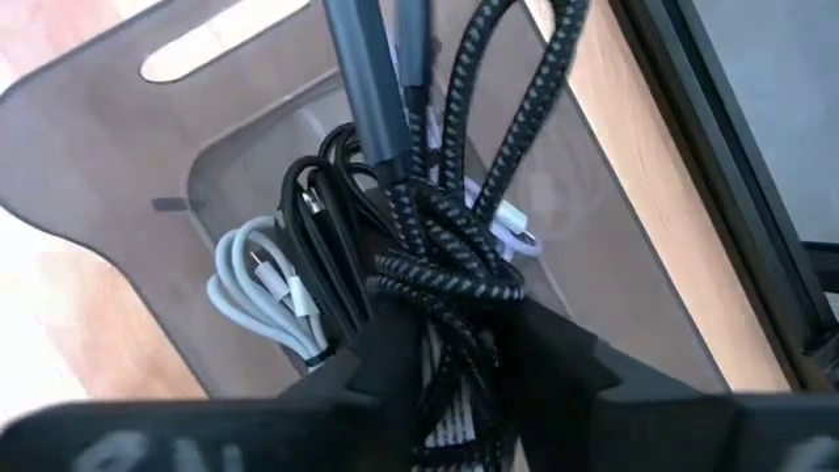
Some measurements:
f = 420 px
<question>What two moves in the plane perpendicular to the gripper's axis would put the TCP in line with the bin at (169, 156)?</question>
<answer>left 117 mm and up 23 mm</answer>
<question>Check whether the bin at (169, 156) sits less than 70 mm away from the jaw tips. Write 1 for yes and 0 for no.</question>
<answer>0</answer>
